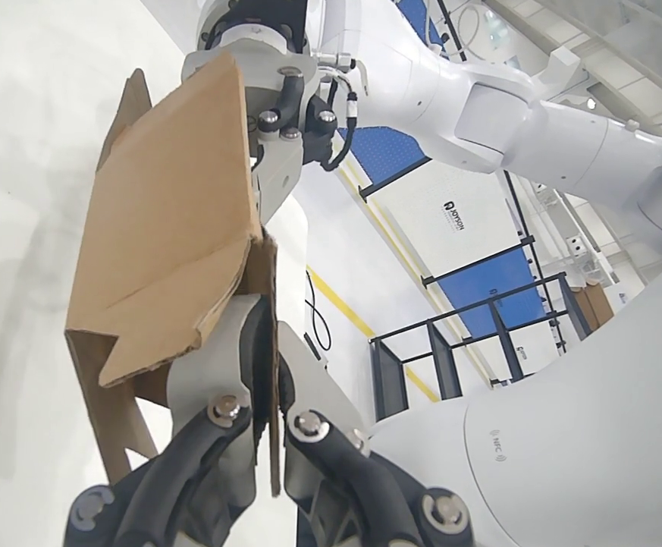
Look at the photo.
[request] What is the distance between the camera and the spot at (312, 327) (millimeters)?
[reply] 1817
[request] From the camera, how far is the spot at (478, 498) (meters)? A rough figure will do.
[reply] 0.43
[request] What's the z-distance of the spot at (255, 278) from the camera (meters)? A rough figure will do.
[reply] 0.12
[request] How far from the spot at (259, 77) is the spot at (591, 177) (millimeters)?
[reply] 408
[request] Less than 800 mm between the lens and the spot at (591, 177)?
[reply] yes
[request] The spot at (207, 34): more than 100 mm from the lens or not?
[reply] yes
